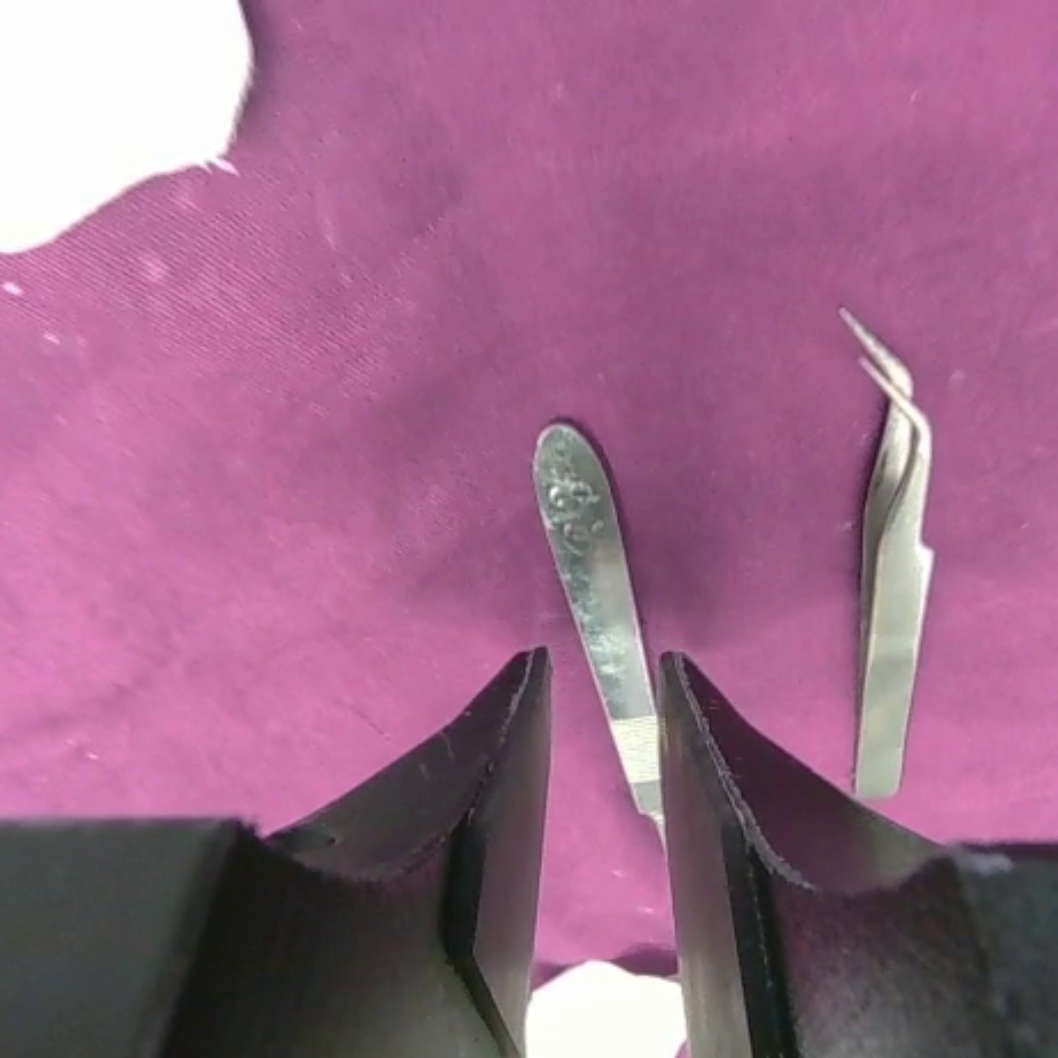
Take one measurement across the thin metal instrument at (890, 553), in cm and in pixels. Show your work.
True size ≈ 1.2 cm
Endpoints: (864, 554), (932, 552)
Size in the image = sqrt((932 - 864)^2 + (554 - 552)^2) = 68 px
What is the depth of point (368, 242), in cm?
11.0
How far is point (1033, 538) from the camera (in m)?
0.14
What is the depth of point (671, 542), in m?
0.14
